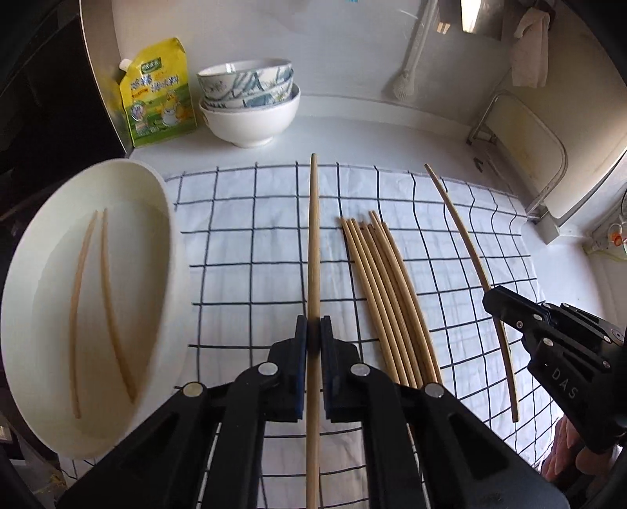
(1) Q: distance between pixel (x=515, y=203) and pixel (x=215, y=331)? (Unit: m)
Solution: 0.448 m
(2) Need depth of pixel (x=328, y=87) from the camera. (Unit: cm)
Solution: 32.0 cm
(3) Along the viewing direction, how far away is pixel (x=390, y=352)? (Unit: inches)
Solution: 7.6 in
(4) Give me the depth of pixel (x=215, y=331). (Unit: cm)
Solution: 19.2 cm
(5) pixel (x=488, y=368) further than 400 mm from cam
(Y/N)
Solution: N
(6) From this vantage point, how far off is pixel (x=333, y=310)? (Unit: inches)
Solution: 8.3 in
